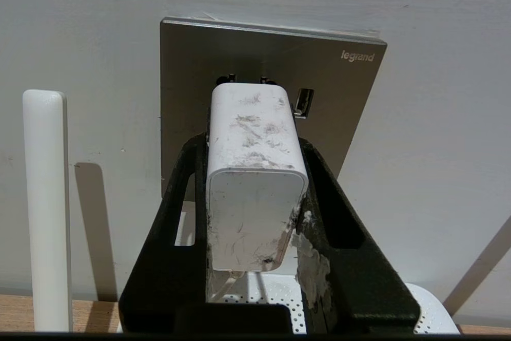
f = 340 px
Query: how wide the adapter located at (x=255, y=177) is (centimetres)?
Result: 3.1
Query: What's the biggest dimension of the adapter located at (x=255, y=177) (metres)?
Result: 0.070
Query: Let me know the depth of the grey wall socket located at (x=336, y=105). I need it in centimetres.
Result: 14.4
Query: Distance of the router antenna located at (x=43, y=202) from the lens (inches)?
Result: 4.7
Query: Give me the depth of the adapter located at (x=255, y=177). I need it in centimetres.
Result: 10.2
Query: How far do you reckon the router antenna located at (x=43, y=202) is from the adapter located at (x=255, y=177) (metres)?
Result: 0.077
